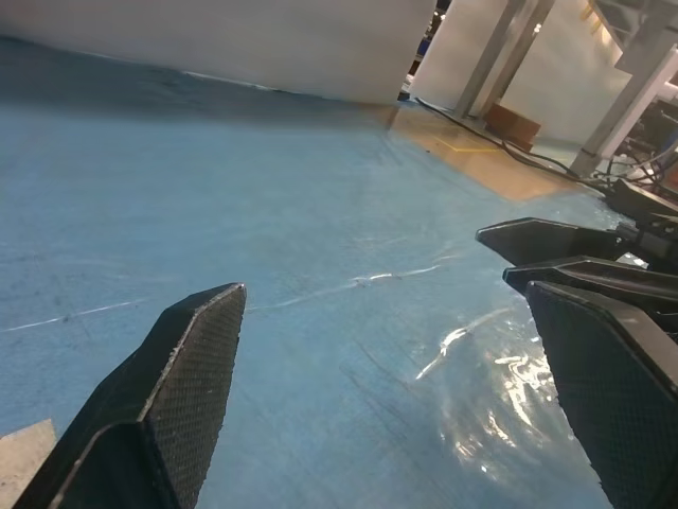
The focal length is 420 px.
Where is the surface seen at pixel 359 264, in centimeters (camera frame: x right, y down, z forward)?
(1.2, 0.2, 29.0)

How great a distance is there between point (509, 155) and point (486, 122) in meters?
0.240

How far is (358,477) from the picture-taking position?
157 millimetres

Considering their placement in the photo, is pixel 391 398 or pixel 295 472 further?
pixel 391 398

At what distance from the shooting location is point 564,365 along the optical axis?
0.290 ft

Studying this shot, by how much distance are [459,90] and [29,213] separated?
3.374ft

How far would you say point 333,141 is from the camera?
526 millimetres

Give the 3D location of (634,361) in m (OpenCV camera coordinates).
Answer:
(0.047, 0.016, 0.067)

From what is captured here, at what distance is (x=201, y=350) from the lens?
7.8 cm

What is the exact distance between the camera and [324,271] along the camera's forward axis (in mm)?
267

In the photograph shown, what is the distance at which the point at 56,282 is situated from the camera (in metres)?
0.185

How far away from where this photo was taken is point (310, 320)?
0.223 meters

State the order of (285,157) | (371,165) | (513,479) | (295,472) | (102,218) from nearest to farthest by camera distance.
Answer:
(295,472), (513,479), (102,218), (285,157), (371,165)

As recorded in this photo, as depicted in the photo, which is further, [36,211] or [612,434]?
[36,211]

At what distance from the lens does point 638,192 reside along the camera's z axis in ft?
0.635

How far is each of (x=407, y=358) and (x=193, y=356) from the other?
0.544 ft

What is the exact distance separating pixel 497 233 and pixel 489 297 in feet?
0.459

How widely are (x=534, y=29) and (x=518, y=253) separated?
1.044m

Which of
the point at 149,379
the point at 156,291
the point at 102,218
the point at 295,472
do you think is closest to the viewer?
the point at 149,379

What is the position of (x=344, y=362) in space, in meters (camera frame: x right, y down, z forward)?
(0.001, 0.050, 0.206)

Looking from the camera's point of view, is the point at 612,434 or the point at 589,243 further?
the point at 589,243

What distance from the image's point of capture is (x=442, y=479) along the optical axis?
168mm

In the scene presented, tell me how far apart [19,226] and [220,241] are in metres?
0.102
